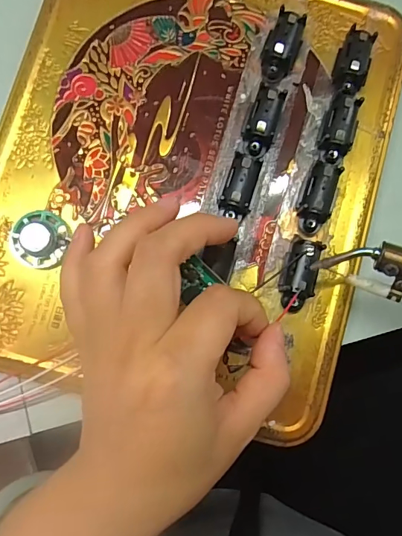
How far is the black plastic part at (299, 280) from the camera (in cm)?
20.8
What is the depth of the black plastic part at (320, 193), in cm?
21.3
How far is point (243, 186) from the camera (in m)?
0.203
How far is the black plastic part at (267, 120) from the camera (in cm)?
21.4
